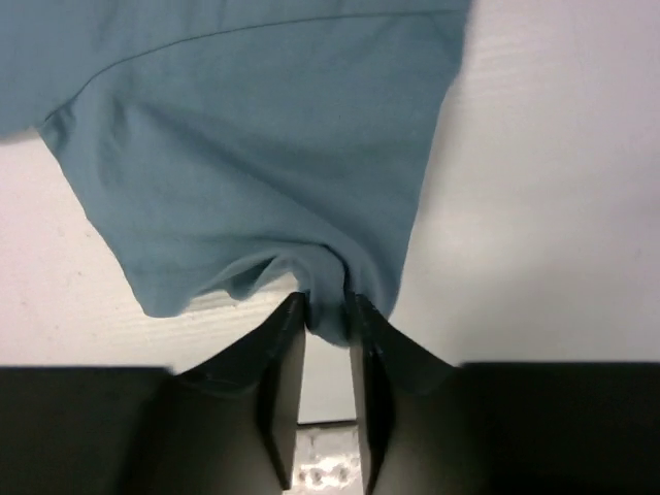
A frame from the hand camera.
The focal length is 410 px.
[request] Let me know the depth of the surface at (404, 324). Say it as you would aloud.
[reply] Twenty-three centimetres.
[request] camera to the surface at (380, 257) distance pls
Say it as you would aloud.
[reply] Twenty-one centimetres.
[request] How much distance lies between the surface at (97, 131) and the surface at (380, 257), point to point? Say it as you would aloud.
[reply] Seventeen centimetres.
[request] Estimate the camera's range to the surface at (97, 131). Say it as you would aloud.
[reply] Twenty-two centimetres.
